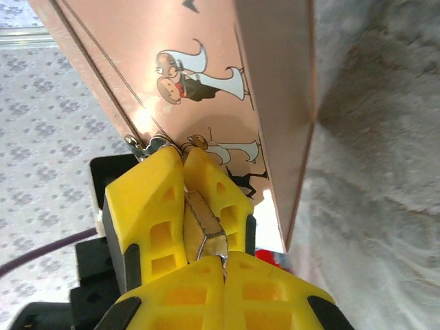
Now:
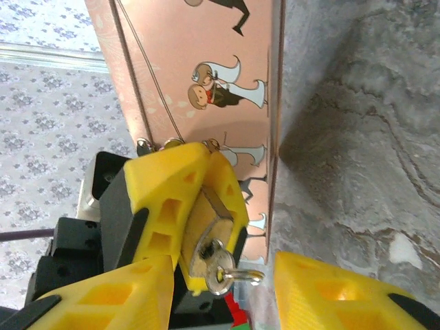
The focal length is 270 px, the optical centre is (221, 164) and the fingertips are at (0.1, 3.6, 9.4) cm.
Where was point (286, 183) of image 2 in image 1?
[322, 149]
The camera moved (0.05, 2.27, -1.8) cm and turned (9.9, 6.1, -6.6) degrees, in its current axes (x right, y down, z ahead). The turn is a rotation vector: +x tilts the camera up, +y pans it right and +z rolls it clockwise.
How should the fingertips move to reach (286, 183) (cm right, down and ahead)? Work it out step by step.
Match in image 1: (322, 149)
Lens distortion: small
Corrected for the turn = (322, 149) rotated by (-9.9, -6.1, 6.6) degrees = (289, 205)
Shift in y = 205 - 183 = 22 px
Pixels from centre = 205 - 164 = 41 px
Depth = (focal length · move down - pixels from centre · move ahead) / shift = (270 · 2.27 - 41 · (-1.8)) / 22 = (612.9 - (-73.8)) / 22 = 686.7 / 22 = 31.2 cm
Right of the camera = (x - centre x) · depth / focal length = (286 - 221) · 31.2 / 270 = 7.5 cm
Down from the camera = (y - centre y) · depth / focal length = (183 - 164) · 31.2 / 270 = 2.2 cm
From the fingertips = (right, down, depth) - fingertips = (7.5, 2.2, 31.2) - (0.1, 3.6, 9.4) = (7.4, -1.4, 21.8) cm
If I closed now, would that point be between the fingertips? no
